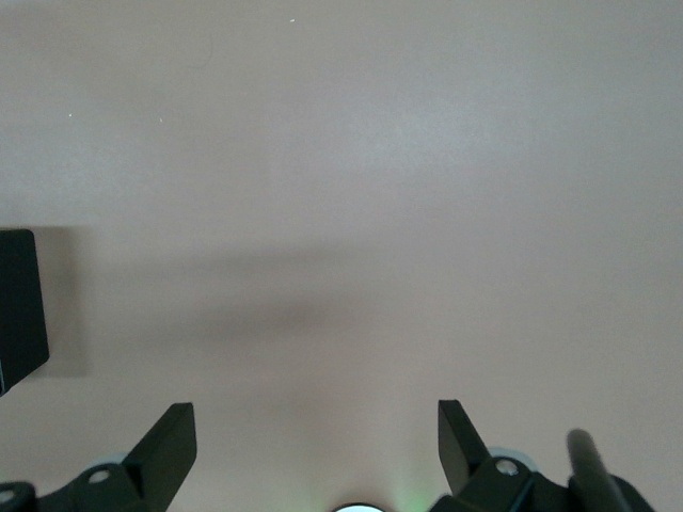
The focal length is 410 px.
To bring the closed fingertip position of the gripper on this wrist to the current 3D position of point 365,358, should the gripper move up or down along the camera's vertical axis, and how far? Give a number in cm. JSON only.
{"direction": "down", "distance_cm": 10.5}

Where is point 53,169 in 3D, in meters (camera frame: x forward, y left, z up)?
(0.632, 0.448, 0.137)

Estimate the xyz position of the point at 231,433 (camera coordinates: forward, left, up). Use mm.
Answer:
(703, 194, -301)

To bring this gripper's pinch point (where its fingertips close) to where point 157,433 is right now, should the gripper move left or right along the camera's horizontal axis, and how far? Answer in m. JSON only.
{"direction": "left", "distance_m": 0.046}

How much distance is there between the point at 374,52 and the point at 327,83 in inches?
3.14

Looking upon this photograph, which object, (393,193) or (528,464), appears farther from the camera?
(528,464)

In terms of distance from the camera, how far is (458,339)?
663 millimetres

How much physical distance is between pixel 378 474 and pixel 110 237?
59.3cm

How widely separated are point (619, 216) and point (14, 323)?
91.4cm

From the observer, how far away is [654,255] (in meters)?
0.63

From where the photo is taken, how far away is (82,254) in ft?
2.15

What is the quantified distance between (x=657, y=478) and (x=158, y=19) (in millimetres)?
1080

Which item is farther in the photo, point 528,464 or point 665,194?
point 528,464

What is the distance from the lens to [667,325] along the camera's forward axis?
649 mm

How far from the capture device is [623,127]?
0.60 meters

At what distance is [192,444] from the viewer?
0.15 m

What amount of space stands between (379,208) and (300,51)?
0.834 ft

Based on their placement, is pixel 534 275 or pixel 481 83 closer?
pixel 481 83

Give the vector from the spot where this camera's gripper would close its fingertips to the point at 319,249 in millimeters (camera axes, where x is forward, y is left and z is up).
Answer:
(479, 27, 73)

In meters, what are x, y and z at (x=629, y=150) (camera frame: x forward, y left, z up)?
(0.605, -0.421, 0.158)

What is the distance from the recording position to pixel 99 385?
69.4cm

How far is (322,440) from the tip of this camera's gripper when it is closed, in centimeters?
59.3

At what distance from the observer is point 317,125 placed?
0.61 meters

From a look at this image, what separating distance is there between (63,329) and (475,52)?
77.8cm

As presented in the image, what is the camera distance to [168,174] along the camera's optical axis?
629mm
